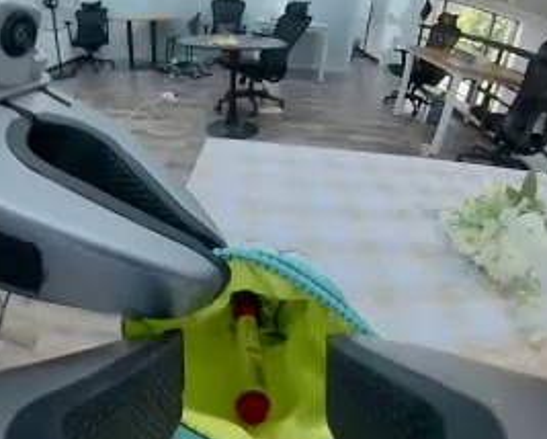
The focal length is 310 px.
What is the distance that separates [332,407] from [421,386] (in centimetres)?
4.6

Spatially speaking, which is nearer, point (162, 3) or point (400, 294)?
point (400, 294)

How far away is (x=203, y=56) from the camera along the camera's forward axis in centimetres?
435.8

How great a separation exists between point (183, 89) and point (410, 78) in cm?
278.4

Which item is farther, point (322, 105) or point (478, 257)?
point (322, 105)

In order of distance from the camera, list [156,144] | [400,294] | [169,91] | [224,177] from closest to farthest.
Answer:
[400,294] → [224,177] → [156,144] → [169,91]

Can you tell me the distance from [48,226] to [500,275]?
1.423ft

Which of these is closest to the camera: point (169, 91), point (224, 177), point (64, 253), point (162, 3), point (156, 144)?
point (64, 253)

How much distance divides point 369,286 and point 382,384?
26.8 centimetres

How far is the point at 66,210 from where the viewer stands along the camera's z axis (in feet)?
0.24

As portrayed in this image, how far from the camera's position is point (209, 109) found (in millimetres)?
3081

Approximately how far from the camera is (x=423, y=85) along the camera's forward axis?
3346 mm

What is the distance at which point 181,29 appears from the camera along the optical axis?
418.7 centimetres

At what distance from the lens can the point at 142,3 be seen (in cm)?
386.8

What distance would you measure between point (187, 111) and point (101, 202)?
10.517ft

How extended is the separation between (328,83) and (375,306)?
4.53m

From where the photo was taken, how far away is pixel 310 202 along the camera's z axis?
0.45 metres

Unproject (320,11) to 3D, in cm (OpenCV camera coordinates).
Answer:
(79.9, -327.5, 425.3)

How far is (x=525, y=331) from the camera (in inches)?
11.52

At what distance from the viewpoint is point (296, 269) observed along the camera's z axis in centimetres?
11.0

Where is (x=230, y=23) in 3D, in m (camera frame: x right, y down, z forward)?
(-0.635, -3.000, 4.157)

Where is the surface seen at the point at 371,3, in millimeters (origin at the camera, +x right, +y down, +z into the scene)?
(1794, -3731, 4556)

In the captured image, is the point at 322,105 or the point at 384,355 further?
the point at 322,105
